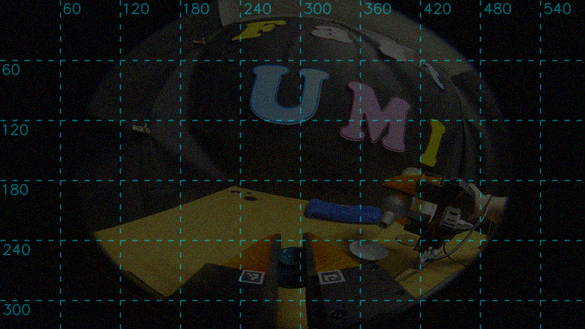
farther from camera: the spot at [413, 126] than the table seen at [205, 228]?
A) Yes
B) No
A
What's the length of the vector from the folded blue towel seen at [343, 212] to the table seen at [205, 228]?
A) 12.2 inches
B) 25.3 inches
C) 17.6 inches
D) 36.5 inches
C
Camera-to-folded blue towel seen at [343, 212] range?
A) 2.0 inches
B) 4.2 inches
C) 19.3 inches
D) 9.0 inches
C
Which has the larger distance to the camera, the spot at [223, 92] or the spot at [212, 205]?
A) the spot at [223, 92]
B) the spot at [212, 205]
A
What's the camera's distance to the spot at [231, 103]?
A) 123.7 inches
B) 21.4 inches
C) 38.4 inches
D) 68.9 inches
B
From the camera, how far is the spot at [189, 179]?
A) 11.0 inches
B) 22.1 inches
B
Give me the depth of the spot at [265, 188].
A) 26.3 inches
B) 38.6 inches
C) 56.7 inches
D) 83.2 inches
A
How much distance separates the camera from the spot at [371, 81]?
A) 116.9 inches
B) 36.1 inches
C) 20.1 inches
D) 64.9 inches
C
